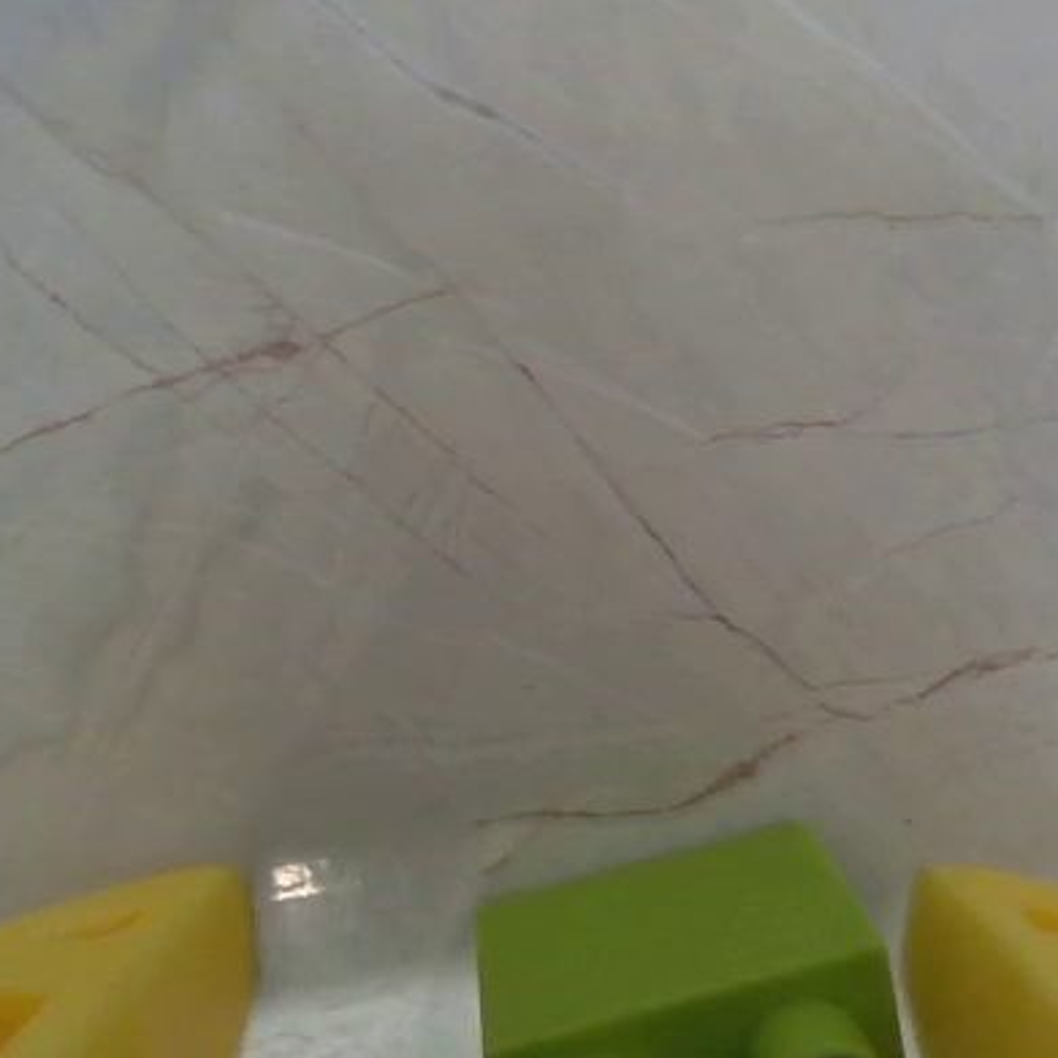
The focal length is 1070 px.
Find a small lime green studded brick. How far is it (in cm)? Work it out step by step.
Pixel: (674, 958)
Edge pixels: (483, 1049), (893, 988)
Size in the image = √((893 − 483)² + (1049 − 988)²) = 415 px
Actual size ≈ 3.2 cm
Distance = focal length × actual size ÷ size in the image = 1070 × 3.2 ÷ 415 = 8.3 cm
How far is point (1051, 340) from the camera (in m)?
0.090
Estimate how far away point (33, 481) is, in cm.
8.3
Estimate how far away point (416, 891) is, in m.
0.095
